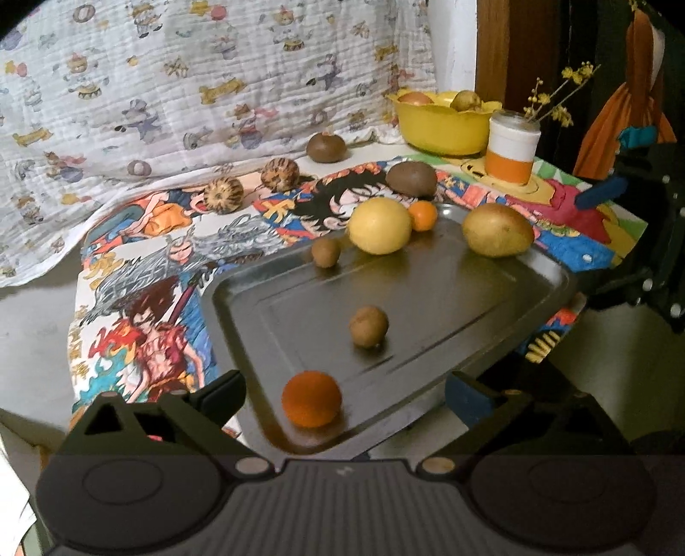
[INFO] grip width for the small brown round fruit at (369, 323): 0.026 metres
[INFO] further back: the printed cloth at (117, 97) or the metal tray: the printed cloth
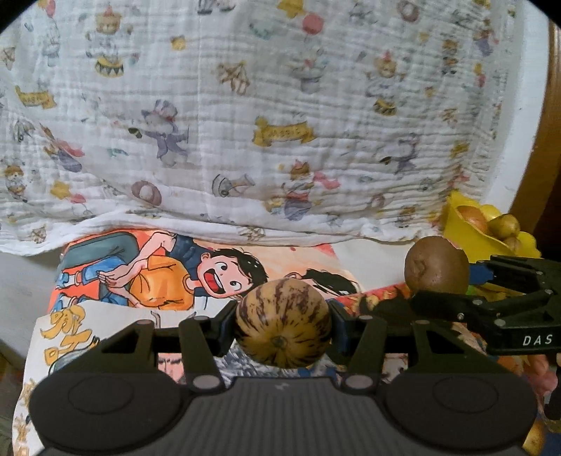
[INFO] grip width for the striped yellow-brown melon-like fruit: 0.046 metres
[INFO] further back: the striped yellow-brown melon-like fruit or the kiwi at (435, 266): the kiwi
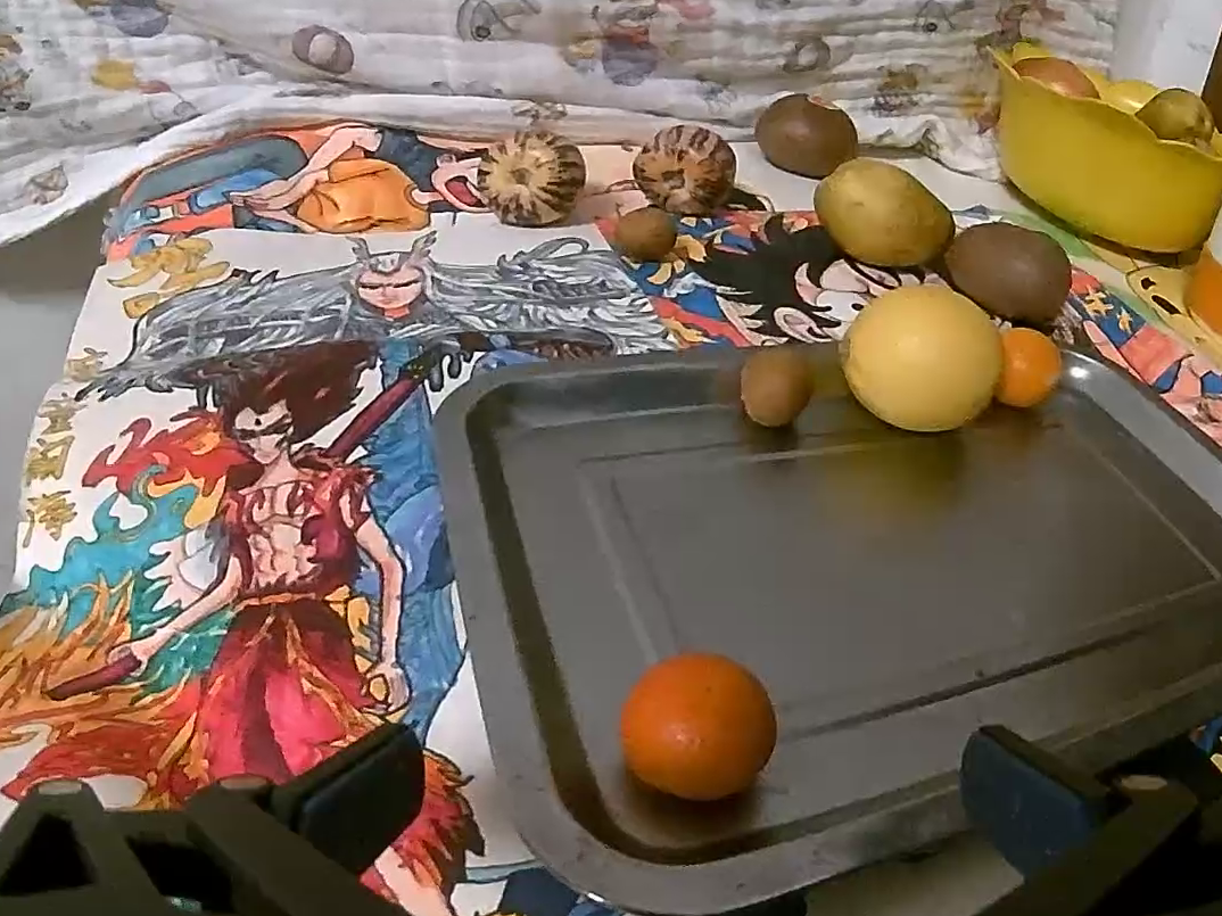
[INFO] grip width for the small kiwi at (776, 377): 0.026 metres
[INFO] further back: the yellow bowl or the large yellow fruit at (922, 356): the yellow bowl
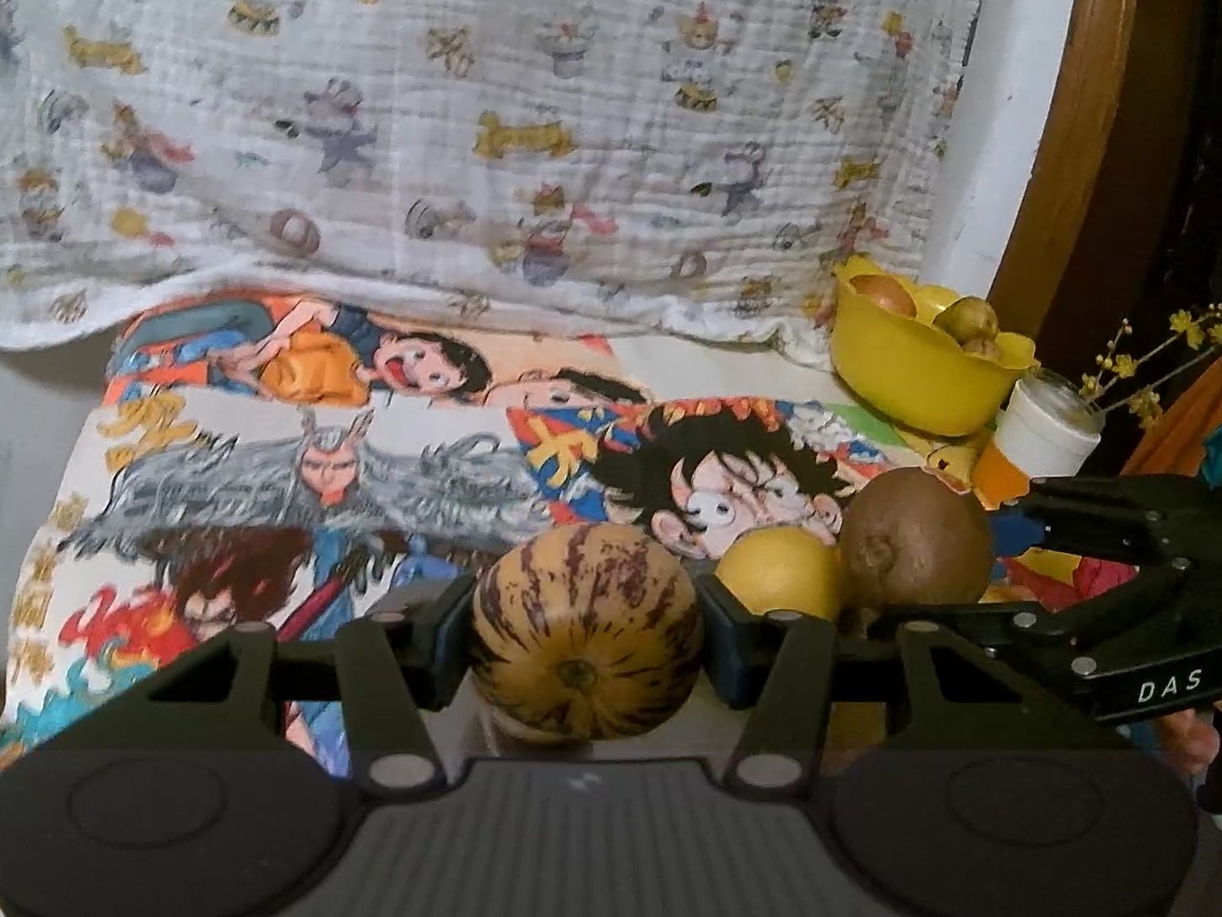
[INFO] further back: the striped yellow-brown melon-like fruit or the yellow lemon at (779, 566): the yellow lemon
